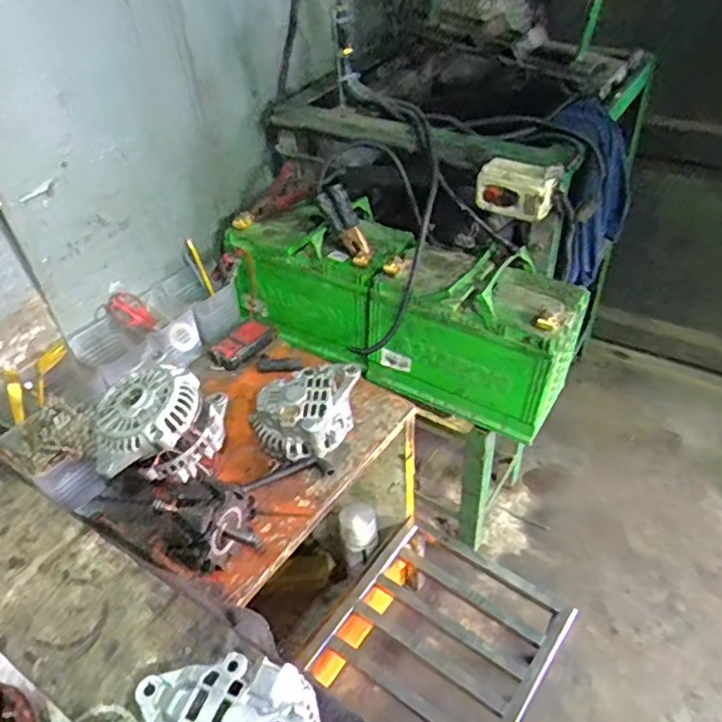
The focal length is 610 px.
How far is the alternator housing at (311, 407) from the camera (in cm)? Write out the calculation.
Endpoints: (250, 416), (353, 415)
True size ≈ 14.7 cm
Size in the image = √((353 - 250)² + (416 - 415)²) = 103 px
Distance = focal length · true size / size in the image = 610 · 14.7 / 103 = 87.1 cm
